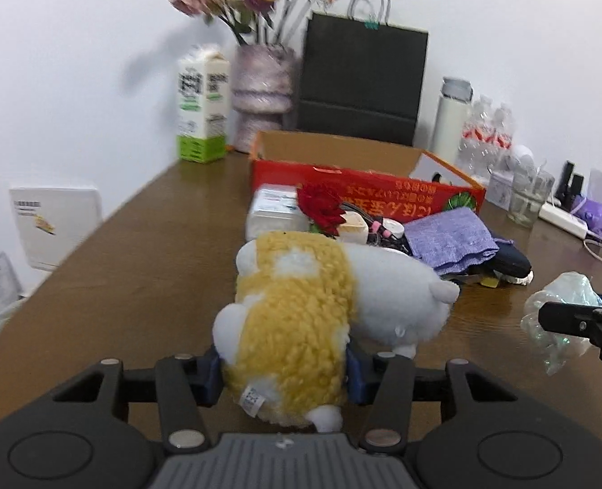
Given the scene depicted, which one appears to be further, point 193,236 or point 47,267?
point 47,267

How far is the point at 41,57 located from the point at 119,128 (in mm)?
385

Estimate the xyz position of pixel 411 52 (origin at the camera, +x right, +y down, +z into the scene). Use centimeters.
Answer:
(22.9, -39.3, 57.9)

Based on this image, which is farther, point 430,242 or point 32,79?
point 32,79

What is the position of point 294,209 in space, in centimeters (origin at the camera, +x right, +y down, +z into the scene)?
(-0.7, -3.6, 34.0)

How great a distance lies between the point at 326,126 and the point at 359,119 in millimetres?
70

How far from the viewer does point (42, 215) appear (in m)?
0.883

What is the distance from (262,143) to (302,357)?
1.718 ft

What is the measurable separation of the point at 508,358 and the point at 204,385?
25.5cm

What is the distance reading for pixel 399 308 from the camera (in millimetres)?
150

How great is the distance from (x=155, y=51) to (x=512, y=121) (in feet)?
3.007

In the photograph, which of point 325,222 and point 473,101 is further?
point 473,101

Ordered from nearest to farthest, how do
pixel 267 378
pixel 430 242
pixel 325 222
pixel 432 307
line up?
pixel 267 378, pixel 432 307, pixel 325 222, pixel 430 242

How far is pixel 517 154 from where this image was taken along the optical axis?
71.3 centimetres

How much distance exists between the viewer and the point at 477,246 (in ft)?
0.998

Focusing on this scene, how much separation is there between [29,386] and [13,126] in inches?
42.10

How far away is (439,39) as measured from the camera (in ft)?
2.131

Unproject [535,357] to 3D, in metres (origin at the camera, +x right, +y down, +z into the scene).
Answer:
(0.212, 0.098, 0.235)

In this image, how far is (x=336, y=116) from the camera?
657 millimetres

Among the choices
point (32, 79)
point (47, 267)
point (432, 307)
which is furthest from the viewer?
point (47, 267)

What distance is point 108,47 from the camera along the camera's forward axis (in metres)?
0.664

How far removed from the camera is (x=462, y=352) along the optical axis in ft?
0.782

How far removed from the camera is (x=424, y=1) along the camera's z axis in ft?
1.984
